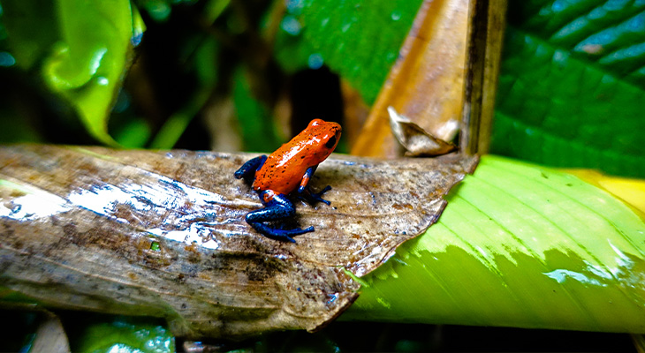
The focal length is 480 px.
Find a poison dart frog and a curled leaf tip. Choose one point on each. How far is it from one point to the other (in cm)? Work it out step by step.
Poison dart frog: at (289, 177), depth ≈ 8.2 cm
Curled leaf tip: at (416, 137), depth ≈ 8.7 cm
Difference across the image ≈ 2.4 cm
Depth difference = 8.7 - 8.2 = 0.5 cm
Straight-line distance = √(difference across the image² + depth difference²) = √(2.4² + 0.5²) = 2.5 cm
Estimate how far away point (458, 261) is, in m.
0.068
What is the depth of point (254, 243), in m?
0.071
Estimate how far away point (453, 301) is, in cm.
6.8
